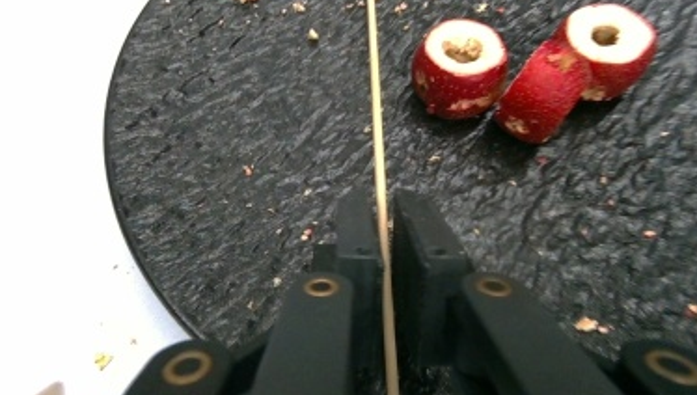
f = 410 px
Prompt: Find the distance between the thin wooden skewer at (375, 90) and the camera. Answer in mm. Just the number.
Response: 140

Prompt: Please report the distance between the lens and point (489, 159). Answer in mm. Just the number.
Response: 131

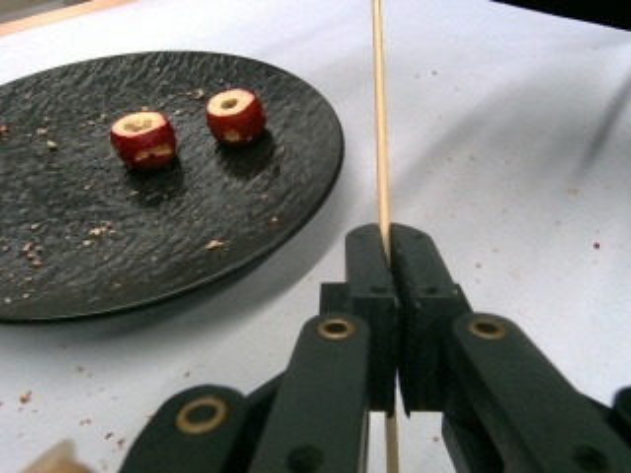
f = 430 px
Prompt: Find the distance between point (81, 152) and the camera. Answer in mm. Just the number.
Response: 230

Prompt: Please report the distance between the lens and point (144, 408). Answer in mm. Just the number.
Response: 144

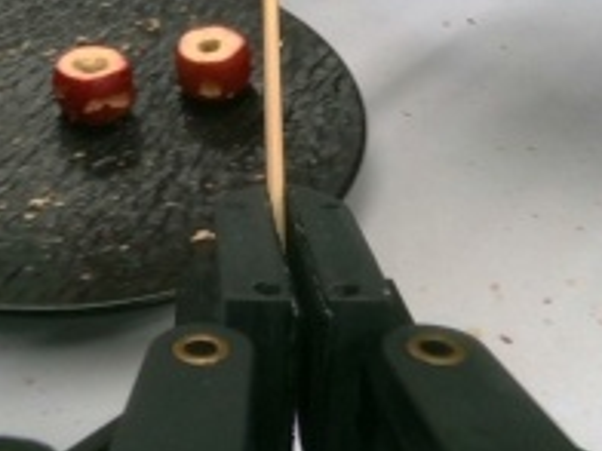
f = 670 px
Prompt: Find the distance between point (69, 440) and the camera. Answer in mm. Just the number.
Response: 163

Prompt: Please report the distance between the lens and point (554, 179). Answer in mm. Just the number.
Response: 273

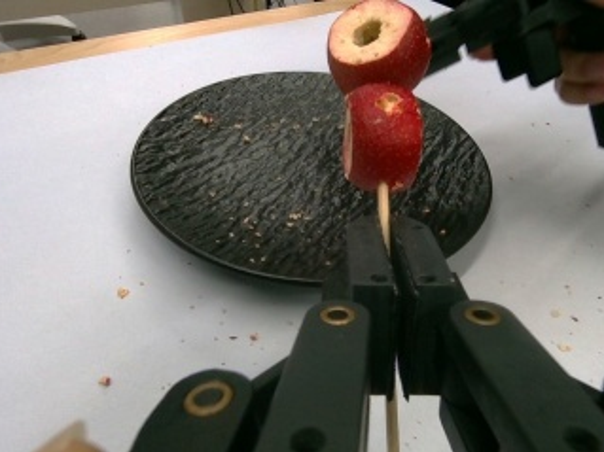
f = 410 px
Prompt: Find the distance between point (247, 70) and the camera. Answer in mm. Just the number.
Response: 369

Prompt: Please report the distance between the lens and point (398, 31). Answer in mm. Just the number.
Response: 96

